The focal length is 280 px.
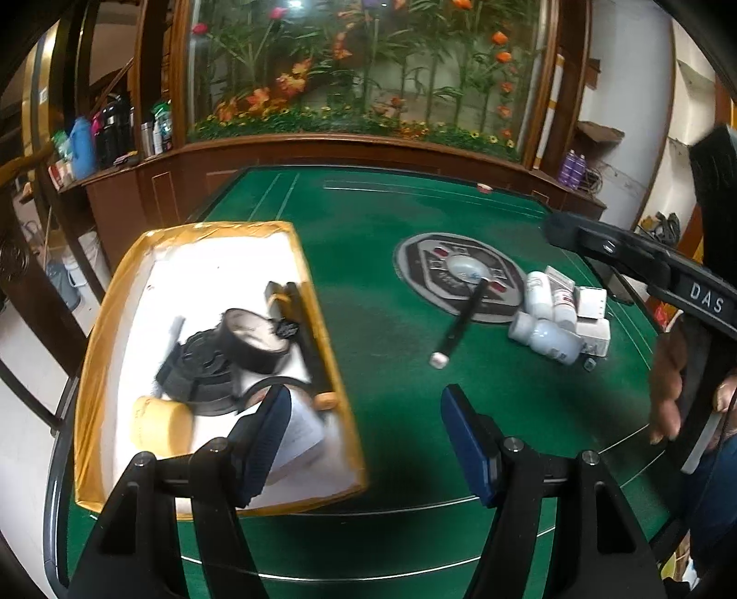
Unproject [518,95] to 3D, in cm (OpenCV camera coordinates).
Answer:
(77.4, -109.3, 97.5)

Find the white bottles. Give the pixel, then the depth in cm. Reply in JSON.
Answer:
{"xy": [552, 340], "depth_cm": 23.0}

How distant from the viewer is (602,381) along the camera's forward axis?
0.752 feet

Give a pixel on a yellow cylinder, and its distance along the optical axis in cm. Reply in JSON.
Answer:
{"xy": [161, 424], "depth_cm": 12.0}

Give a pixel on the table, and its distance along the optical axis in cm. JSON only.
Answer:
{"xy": [391, 378], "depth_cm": 21.5}

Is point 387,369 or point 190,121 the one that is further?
point 190,121

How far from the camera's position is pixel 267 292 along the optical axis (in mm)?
240

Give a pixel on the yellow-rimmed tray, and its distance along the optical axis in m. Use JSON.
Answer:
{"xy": [275, 257], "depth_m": 0.288}

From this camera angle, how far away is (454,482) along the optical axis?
15.6 cm

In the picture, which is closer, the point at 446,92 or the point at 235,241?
the point at 235,241

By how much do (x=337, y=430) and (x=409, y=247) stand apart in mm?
272

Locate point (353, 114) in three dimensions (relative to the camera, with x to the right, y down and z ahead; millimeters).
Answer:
(-57, -866, 1039)

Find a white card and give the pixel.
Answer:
(300, 429)

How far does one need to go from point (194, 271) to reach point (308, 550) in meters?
0.273

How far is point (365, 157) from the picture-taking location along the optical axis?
45.57 inches

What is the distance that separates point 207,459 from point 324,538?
109 millimetres

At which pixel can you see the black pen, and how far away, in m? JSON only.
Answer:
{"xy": [461, 323], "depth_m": 0.267}

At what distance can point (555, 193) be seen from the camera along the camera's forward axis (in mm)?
1222

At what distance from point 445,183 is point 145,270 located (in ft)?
2.114

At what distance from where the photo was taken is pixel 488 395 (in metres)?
0.210

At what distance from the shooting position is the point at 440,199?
1.760 ft

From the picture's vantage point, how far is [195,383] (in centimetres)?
15.6

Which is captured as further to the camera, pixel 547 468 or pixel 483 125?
pixel 483 125
